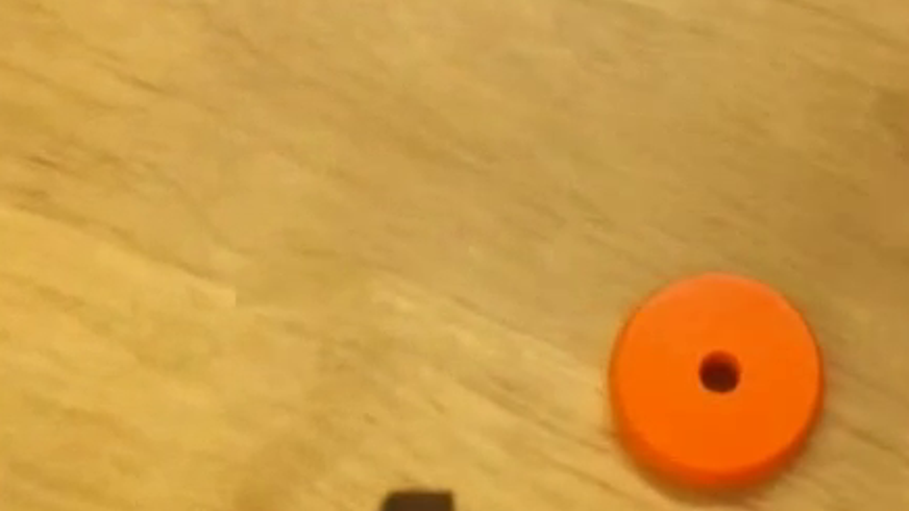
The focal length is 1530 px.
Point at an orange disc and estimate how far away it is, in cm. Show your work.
Position in the image: (711, 370)
Endpoints: (716, 274), (716, 489)
Apparent span = 489 - 274 = 215 px
True span ≈ 3.7 cm
Distance = focal length × true span / apparent span = 1530 × 3.7 / 215 = 26.3 cm
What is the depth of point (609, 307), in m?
0.272
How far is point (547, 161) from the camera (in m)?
0.278
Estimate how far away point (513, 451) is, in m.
0.266
